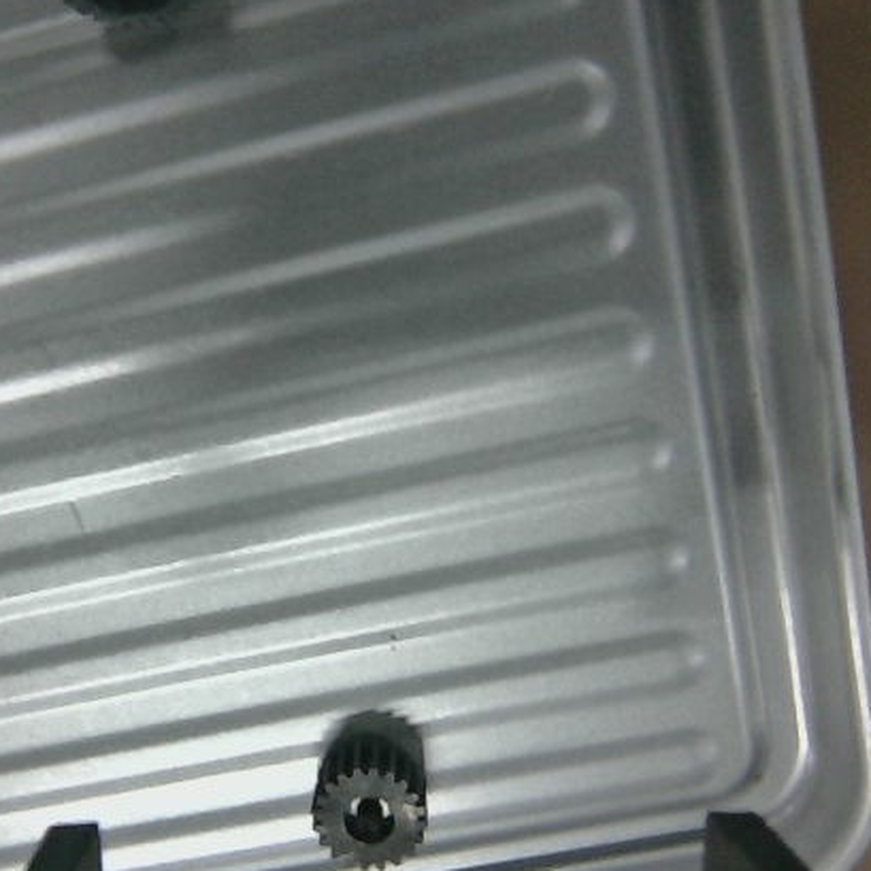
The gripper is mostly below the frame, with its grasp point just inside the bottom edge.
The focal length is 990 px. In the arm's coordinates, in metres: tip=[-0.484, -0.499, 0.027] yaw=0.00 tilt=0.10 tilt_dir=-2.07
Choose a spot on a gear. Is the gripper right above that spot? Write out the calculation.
Gear: at (369, 806)
Going straight down, the gripper lands at: (393, 778)
Error right in the image ≈ -0.004 m
Error up in the image ≈ -0.008 m
Image right, in the arm's axes = (cos(yaw), sin(yaw)) = (cos(0.00), sin(0.00)) = (1.000, 0.000)
Image up, in the arm's axes = (-sin(yaw), cos(yaw)) = (0.000, 1.000)
Move = error right × image right + error up × image up = -0.004 × (1.000, 0.000) + (-0.008) × (0.000, 1.000) = (-0.004, -0.008) m
Target = tip + move = (-0.484, -0.499) + (-0.004, -0.008) = (-0.488, -0.507) m
Length of the move = √((-0.004)² + (-0.008)²) = 0.009 m
Lined up (within 0.02 m)? 0.009 < 0.02, so yes
